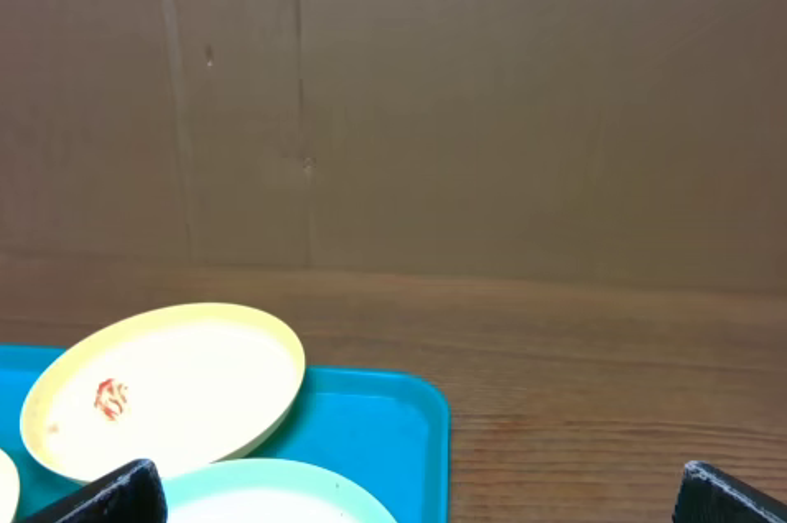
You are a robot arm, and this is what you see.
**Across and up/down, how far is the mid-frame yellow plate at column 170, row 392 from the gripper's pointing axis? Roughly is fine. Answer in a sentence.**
It's 186 mm left and 161 mm down.

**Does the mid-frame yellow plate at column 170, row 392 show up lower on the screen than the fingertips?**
No.

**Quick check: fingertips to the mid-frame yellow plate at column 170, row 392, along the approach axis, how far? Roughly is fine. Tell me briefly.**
259 mm ahead.

